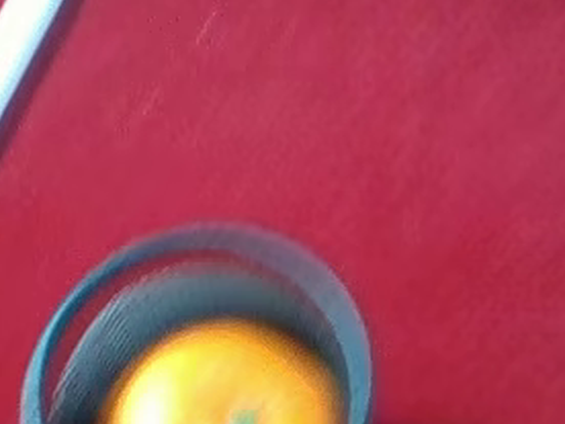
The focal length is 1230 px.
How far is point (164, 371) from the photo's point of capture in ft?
1.112

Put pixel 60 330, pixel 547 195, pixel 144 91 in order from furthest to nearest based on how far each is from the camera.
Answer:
pixel 144 91
pixel 547 195
pixel 60 330

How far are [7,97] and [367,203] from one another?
14.1cm

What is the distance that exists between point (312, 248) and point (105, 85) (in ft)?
0.342

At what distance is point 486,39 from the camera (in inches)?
18.11

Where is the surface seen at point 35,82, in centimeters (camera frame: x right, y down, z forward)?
(-9.3, -4.9, 46.7)

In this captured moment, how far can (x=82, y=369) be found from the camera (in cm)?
33.9

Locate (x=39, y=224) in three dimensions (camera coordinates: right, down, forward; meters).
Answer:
(-0.087, 0.004, 0.441)

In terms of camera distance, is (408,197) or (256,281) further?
(408,197)

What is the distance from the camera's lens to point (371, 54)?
46.1cm

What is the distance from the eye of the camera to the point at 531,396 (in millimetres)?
398

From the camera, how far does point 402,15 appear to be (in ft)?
1.533

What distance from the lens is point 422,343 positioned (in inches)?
16.12

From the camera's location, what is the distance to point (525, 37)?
1.506ft

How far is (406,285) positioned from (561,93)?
91 mm

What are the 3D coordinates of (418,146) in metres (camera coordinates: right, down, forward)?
(0.048, -0.023, 0.442)

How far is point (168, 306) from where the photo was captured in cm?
35.1

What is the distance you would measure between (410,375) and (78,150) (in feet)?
0.484

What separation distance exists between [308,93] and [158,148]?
58mm

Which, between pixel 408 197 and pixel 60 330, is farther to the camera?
pixel 408 197

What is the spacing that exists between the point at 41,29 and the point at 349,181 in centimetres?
13.4

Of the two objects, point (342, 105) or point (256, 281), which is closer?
point (256, 281)

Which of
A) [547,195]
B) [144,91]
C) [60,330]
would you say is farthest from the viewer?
[144,91]
